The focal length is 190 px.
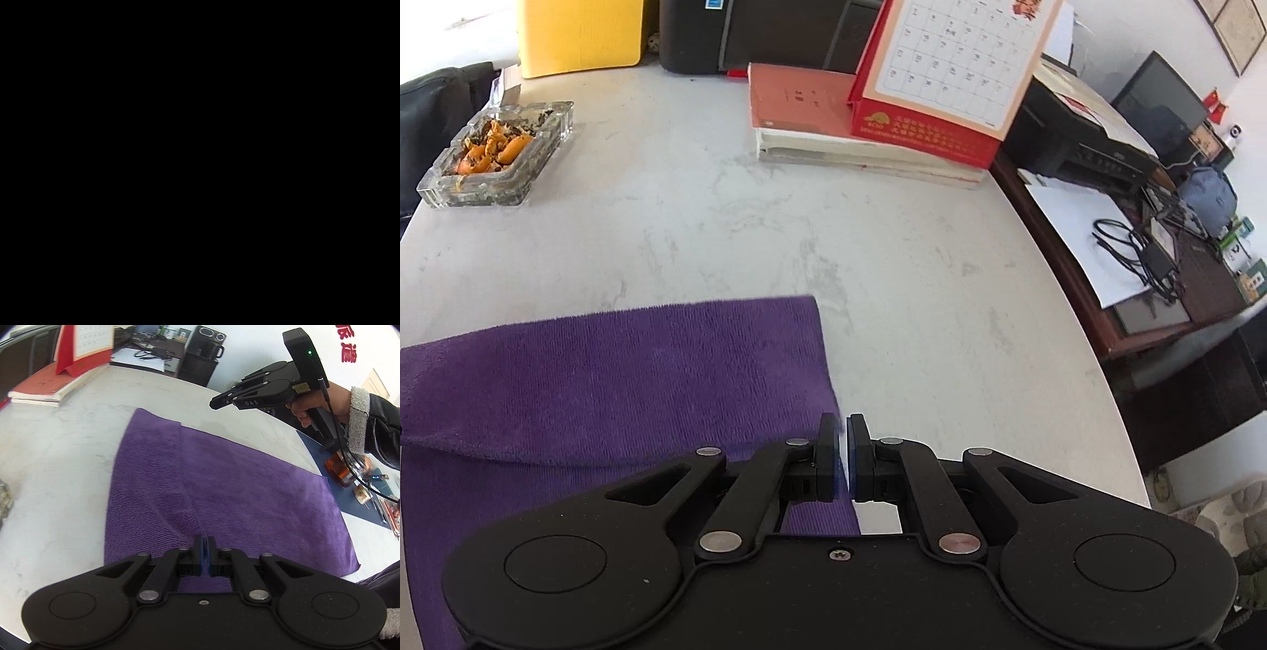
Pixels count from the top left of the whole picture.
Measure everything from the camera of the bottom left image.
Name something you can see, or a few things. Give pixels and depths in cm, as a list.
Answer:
- white table (62,455): 21.1 cm
- purple towel (225,485): 29.4 cm

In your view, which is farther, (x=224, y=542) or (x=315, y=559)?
(x=315, y=559)

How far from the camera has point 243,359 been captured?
4.797 ft

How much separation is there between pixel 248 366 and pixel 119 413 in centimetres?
180.2

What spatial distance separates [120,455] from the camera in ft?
0.815

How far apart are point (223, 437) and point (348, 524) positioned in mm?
415

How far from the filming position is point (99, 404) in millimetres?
303

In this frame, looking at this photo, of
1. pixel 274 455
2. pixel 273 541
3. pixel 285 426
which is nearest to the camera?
pixel 273 541

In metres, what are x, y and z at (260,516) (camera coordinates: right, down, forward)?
(0.090, 0.032, 0.280)

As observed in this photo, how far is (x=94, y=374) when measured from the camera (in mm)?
344

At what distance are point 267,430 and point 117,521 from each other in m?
0.476

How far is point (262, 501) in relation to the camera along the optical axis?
302 millimetres

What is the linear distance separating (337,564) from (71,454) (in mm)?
511

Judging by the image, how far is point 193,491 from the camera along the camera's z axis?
0.859 ft

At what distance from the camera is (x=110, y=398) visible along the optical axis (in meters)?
0.326

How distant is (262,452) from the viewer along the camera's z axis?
401mm

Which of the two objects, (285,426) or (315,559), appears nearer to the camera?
(315,559)

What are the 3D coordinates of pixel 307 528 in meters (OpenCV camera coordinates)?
(0.196, 0.061, 0.307)
